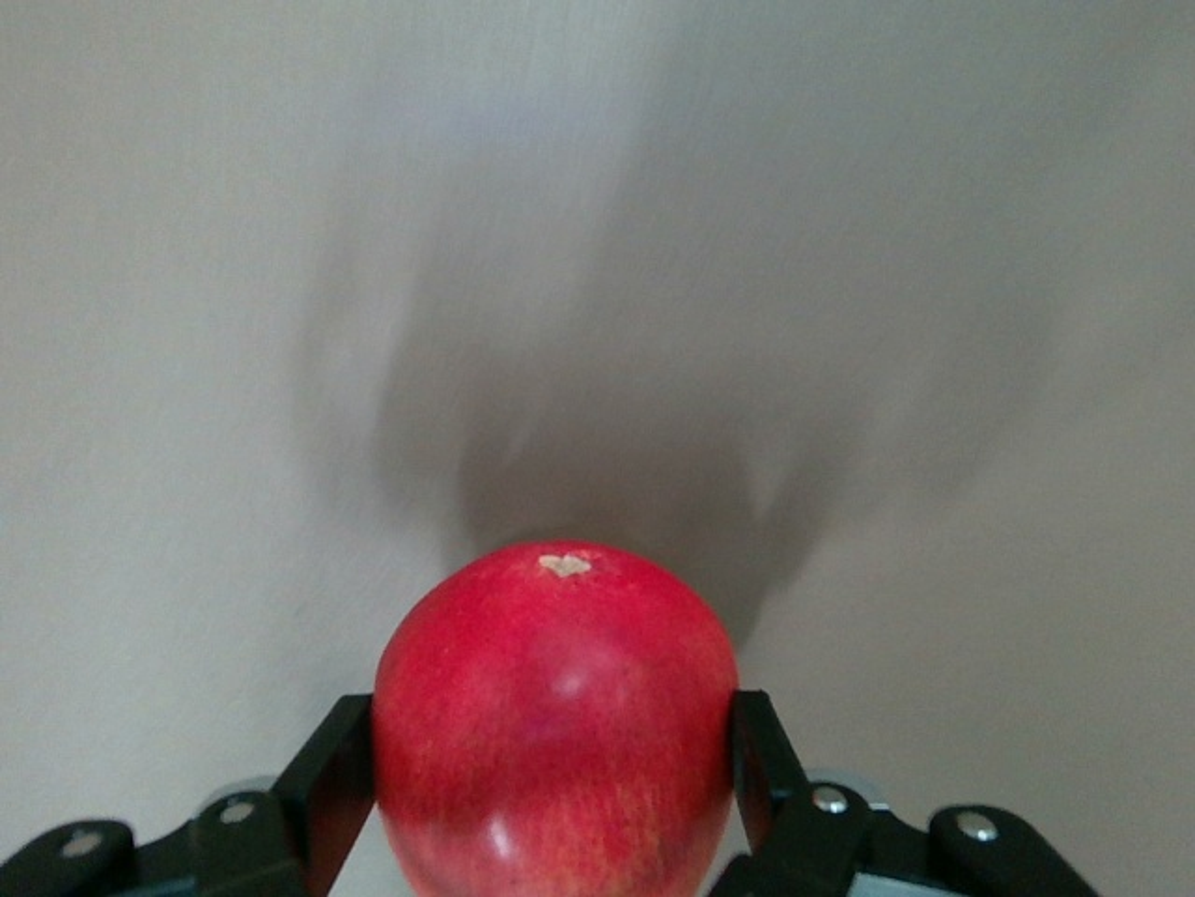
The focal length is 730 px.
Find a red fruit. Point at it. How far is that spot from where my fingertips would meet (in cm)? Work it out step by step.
Where the fingertips would meet: at (554, 714), depth: about 16.4 cm
Red fruit: at (553, 690), depth: about 11.7 cm
Ahead = object depth - fingertip depth = 11.7 - 16.4 = -4.7 cm
Right of the fingertips: about 0.3 cm
Down from the fingertips: about -2.1 cm
Total distance = sqrt(ahead^2 + right^2 + down^2) = sqrt((-4.7)^2 + 0.3^2 + (-2.1)^2) = 5.2 cm
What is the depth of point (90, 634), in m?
0.188
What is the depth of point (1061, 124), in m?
0.159
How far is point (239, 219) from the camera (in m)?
0.160
